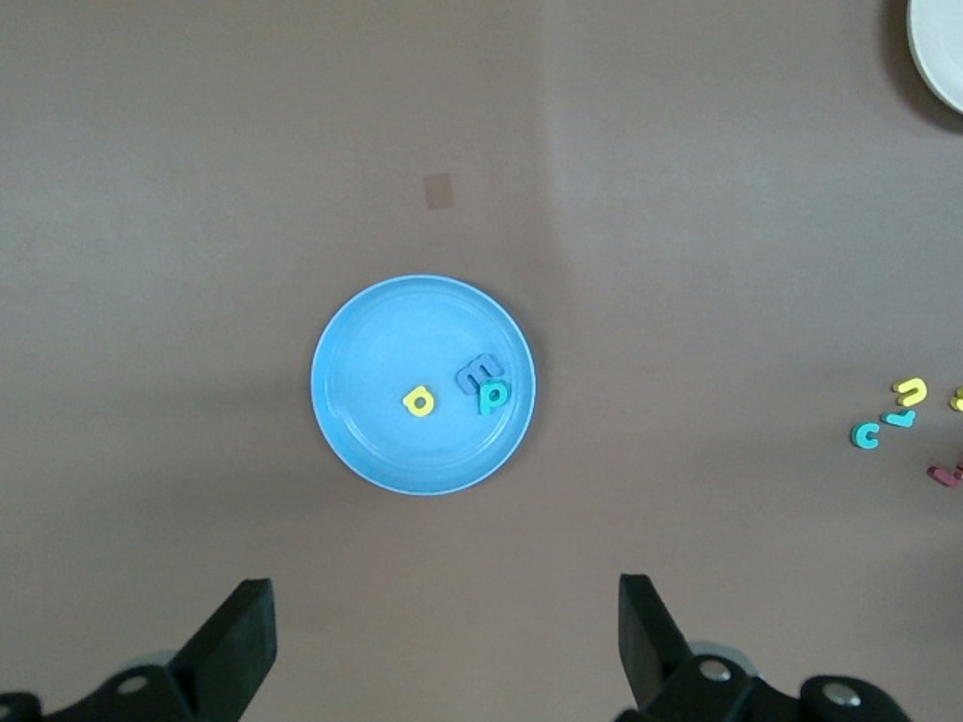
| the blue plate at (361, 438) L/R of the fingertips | Left. |
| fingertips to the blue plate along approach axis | 14.6 inches. |
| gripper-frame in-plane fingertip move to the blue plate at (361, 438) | Left: 4.1 inches, down: 1.4 inches. |
